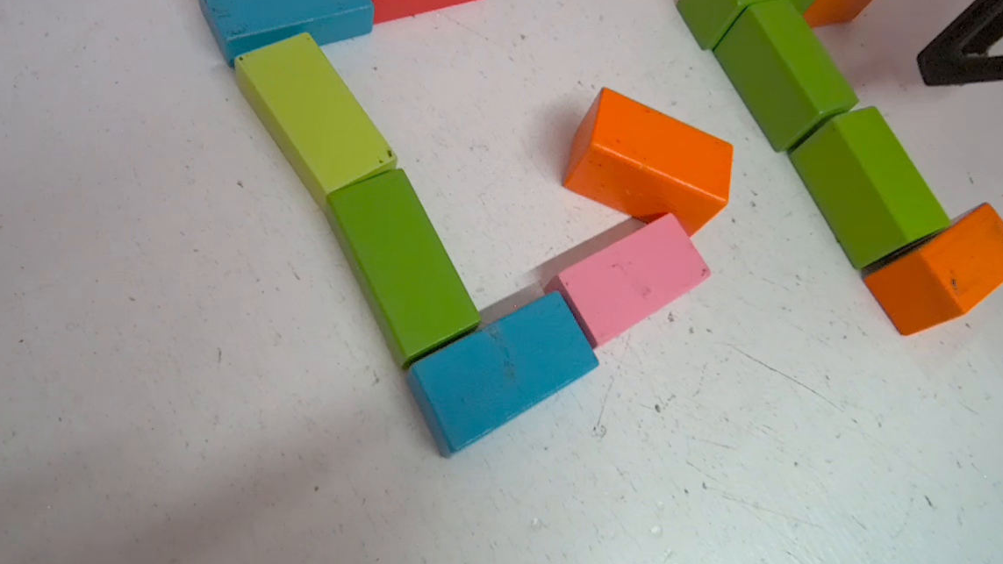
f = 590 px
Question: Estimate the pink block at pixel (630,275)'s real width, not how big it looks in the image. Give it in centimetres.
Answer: 2.8 centimetres.

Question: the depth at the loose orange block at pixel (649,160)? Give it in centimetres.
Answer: 22.5 centimetres.

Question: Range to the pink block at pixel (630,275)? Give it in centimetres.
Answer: 22.0 centimetres.

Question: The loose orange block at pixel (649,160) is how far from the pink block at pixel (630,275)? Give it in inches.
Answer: 1.7 inches.

